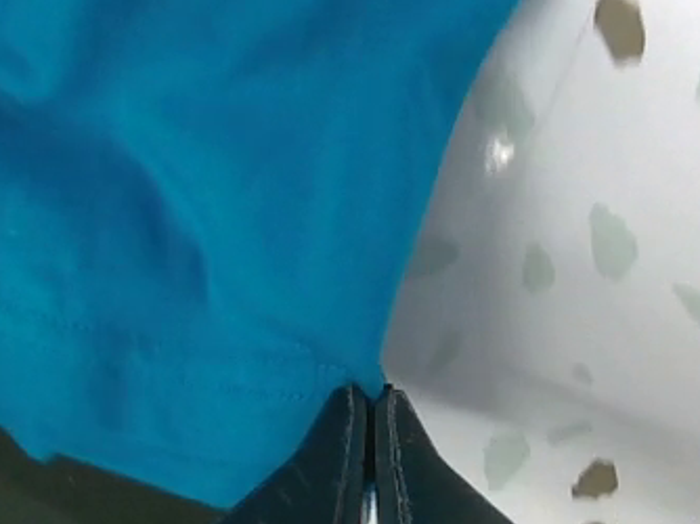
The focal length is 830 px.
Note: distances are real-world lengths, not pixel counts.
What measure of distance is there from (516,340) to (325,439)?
78 mm

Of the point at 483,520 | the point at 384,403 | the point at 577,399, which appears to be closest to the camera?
the point at 483,520

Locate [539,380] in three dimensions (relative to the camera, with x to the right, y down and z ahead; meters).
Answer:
(0.043, 0.027, 0.182)

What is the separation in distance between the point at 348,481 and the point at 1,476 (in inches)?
7.21

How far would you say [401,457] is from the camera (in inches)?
4.13

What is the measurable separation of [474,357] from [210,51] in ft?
0.29

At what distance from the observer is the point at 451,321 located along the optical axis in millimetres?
185

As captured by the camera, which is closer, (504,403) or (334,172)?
(334,172)

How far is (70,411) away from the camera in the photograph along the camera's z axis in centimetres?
16.9

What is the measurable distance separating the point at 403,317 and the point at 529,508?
5.6 cm

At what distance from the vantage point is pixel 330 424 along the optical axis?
122 millimetres

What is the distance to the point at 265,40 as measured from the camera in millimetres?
170

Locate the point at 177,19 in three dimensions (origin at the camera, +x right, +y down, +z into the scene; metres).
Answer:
(-0.036, -0.050, 0.174)

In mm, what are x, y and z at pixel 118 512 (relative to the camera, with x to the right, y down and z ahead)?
(-66, 71, 233)

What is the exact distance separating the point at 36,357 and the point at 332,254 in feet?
0.21

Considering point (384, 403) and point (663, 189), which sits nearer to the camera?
point (384, 403)

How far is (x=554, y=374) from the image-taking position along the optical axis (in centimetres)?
18.1

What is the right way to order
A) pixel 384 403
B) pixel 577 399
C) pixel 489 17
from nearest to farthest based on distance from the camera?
pixel 384 403, pixel 489 17, pixel 577 399

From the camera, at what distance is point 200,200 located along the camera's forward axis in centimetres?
16.8

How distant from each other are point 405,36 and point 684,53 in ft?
0.17

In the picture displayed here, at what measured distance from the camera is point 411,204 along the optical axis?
161 mm

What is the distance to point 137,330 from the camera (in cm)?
16.8

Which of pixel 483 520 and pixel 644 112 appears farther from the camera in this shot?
pixel 644 112
